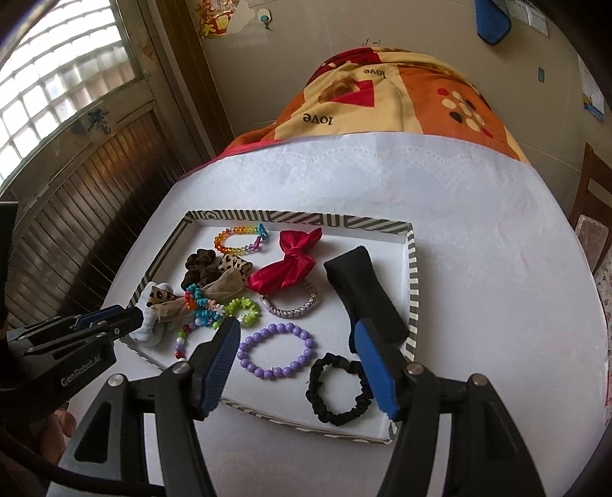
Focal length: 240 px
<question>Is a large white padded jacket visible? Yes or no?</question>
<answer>No.</answer>
<question>Roughly how much farther back than the spot at 192,430 is the orange patterned blanket at 383,96? Answer in cm. Leave out the unit. Write missing for anything that's not in the picture.</question>
<answer>29.0</answer>
<question>Not the pixel distance, the real one: how far is the striped-rim white tray at 412,275 from the spot at 267,250? Answer in cm. Leave out the unit. Write missing for anything that's not in the picture.</question>
<answer>18.2</answer>
<question>Estimate the distance that separates the spot at 191,374 and the spot at 396,185. Answer in cm. Leave out the unit.</question>
<answer>32.0</answer>
<question>Is the camera more than 9.8 cm away from the black scrunchie? Yes or no? Write missing for anything that's not in the picture.</question>
<answer>Yes.</answer>
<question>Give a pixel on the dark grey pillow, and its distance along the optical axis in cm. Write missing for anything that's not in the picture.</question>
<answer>missing</answer>
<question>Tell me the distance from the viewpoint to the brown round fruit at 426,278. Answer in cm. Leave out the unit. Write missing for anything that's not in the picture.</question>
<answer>missing</answer>
